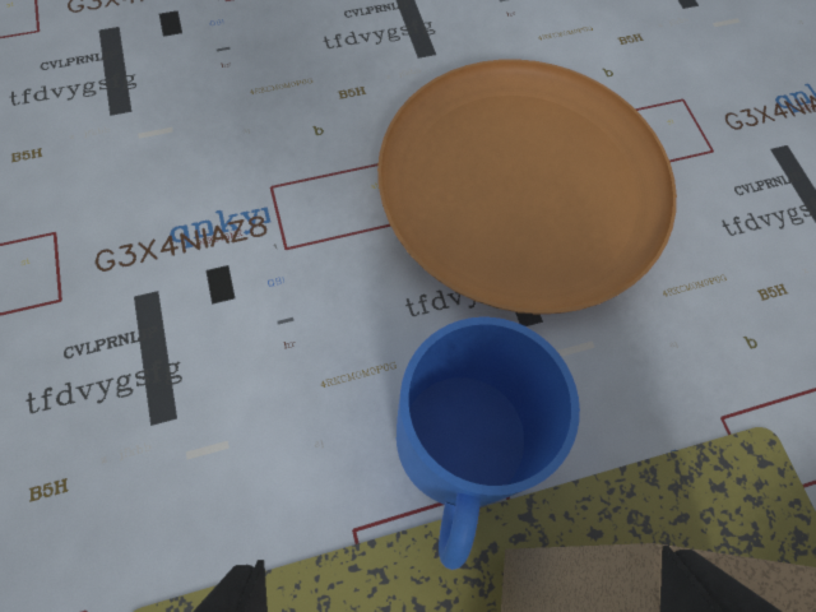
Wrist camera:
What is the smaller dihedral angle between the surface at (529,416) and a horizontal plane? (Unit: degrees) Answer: ~89°
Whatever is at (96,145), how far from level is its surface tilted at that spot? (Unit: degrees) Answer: ~0°
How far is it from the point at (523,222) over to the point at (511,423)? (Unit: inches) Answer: ~5 inches
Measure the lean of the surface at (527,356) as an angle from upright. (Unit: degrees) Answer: ~0°
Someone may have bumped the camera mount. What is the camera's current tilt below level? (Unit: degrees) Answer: ~67°
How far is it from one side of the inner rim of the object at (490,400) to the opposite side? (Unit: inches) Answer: ~3 inches
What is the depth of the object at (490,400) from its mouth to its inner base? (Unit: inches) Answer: ~3 inches
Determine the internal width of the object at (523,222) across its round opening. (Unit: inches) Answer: ~7 inches
